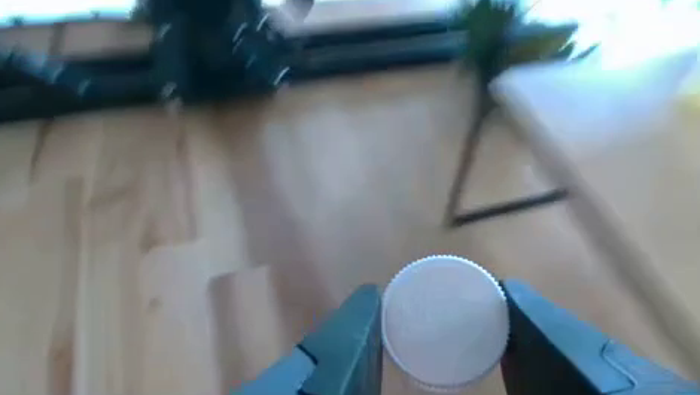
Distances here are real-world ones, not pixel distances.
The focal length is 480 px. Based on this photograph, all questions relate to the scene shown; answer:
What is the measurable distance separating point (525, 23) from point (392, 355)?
42.9 cm

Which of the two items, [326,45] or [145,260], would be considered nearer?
[145,260]

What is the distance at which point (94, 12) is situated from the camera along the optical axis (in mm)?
591

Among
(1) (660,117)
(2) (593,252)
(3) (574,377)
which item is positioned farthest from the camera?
(2) (593,252)

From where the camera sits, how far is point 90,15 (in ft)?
1.929

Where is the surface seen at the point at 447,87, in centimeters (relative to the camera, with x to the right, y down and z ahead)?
(10.9, -12.1, 52.7)

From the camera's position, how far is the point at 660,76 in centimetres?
29.7

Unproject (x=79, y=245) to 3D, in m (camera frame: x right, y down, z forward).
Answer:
(-0.206, 0.037, 0.386)

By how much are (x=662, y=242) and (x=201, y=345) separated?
0.285 meters

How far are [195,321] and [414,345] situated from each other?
285 millimetres

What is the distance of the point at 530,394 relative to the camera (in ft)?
0.253

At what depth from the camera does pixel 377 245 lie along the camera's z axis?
1.275 feet

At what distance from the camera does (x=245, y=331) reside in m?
0.339

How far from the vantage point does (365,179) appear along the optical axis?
0.436 metres

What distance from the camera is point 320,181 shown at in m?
0.434

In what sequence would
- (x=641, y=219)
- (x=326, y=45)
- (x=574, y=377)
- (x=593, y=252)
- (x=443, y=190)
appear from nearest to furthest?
(x=574, y=377) → (x=641, y=219) → (x=593, y=252) → (x=443, y=190) → (x=326, y=45)

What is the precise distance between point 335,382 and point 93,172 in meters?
0.436

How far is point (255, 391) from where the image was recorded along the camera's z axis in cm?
6.1

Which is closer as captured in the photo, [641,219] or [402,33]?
[641,219]

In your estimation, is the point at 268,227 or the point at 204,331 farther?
the point at 268,227

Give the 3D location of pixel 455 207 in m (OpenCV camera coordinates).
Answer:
(0.092, 0.009, 0.414)

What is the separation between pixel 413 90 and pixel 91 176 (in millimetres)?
318

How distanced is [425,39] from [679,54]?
301 millimetres
